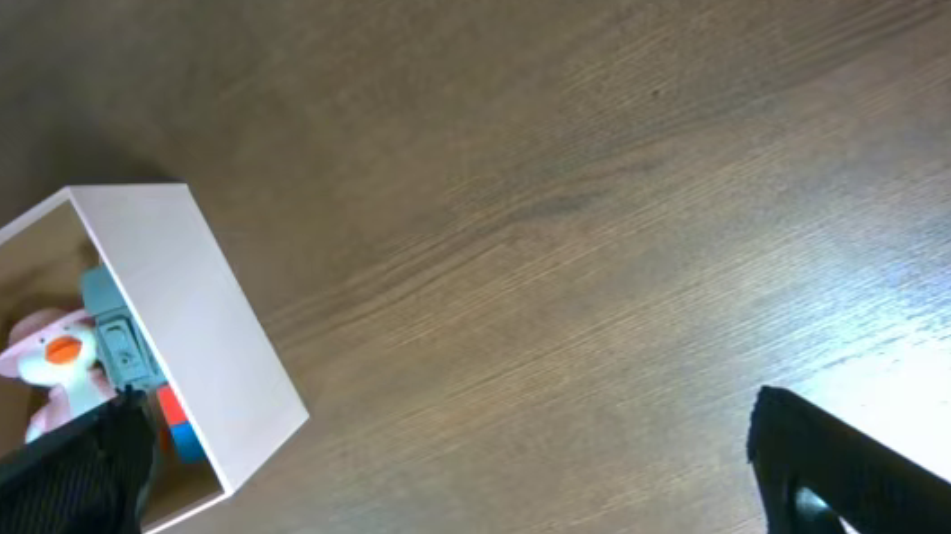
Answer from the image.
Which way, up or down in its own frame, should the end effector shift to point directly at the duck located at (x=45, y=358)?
down

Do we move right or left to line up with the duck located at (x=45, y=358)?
left

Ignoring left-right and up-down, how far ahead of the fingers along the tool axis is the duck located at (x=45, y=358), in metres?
0.233

